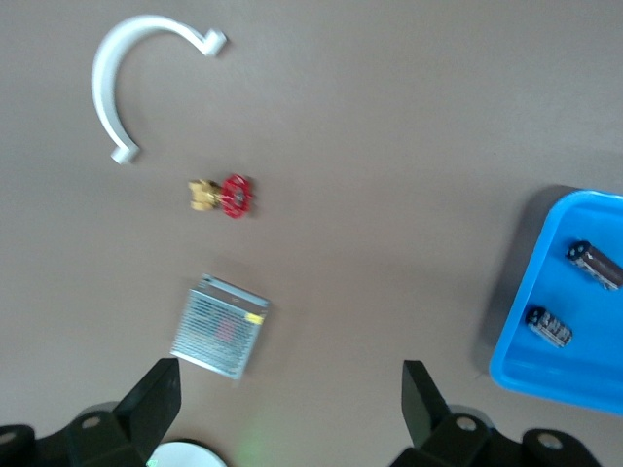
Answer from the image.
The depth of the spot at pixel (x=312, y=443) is 58 centimeters.
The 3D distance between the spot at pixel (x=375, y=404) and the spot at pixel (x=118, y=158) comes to 48 centimeters.
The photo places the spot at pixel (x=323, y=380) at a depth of 55 centimeters.
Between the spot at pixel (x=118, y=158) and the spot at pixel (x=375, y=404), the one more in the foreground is the spot at pixel (x=118, y=158).
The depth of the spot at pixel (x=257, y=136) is 45 centimeters.
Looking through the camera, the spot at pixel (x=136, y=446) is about 12 centimeters away.
